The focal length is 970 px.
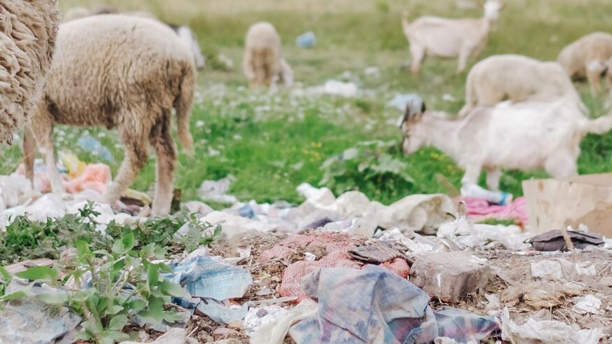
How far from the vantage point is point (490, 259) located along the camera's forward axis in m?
4.56

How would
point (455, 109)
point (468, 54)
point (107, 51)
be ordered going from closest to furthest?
1. point (107, 51)
2. point (455, 109)
3. point (468, 54)

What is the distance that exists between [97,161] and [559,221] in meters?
4.36

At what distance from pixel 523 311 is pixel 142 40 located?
12.8 ft

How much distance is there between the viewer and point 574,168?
8036 mm

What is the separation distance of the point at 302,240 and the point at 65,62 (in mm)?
3152

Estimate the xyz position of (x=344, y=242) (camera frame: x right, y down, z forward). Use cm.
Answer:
(17, 31, 441)

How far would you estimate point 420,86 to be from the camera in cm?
1586

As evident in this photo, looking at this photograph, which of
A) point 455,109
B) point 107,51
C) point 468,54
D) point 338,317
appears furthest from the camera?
point 468,54

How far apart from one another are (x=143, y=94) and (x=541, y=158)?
3398 mm

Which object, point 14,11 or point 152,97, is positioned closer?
point 14,11

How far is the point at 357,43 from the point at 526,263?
16.6 metres

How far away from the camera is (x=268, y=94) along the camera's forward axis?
13.4m

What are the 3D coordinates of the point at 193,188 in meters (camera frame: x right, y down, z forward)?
(-0.90, 0.13, 7.83)

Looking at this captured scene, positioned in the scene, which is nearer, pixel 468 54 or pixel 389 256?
pixel 389 256

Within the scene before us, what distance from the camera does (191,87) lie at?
7038 mm

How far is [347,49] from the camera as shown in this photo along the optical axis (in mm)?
20200

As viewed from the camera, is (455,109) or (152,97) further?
(455,109)

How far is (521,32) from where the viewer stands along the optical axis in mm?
19791

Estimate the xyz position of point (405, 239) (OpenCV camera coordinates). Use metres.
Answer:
(0.50, 0.34, 4.96)

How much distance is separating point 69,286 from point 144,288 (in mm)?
321

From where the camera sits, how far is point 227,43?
20.2 m

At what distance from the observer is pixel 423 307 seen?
357cm
